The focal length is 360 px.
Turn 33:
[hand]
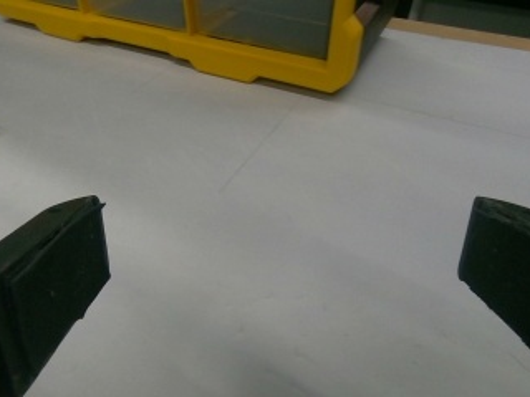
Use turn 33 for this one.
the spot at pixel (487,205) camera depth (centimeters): 8.5
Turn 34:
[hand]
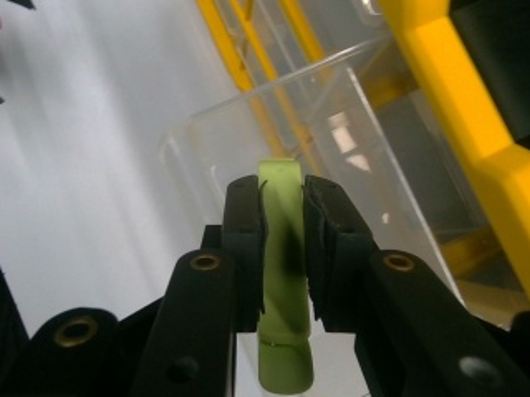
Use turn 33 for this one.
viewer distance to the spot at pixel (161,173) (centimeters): 21.2
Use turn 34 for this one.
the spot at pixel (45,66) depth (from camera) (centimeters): 41.3
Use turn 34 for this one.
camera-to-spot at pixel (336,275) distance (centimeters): 7.8
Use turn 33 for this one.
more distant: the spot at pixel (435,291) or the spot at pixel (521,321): spot at pixel (435,291)
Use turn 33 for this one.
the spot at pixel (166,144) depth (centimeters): 23.1
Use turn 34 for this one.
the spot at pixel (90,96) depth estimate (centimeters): 41.6
